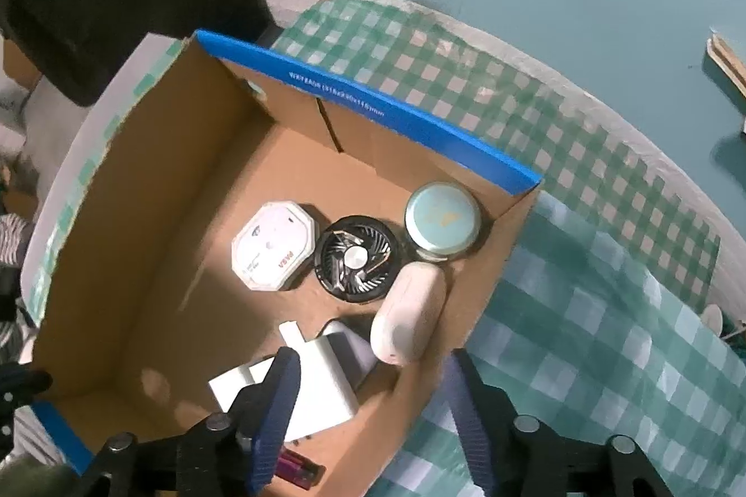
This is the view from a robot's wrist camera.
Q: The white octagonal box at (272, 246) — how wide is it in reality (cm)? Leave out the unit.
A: 7.0
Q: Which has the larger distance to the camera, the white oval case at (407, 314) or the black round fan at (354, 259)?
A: black round fan
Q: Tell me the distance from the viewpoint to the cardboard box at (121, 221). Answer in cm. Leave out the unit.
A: 19.9
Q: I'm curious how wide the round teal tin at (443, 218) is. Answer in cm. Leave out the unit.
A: 4.6
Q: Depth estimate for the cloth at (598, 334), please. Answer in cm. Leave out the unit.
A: 23.6
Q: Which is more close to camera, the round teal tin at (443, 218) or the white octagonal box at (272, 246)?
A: round teal tin
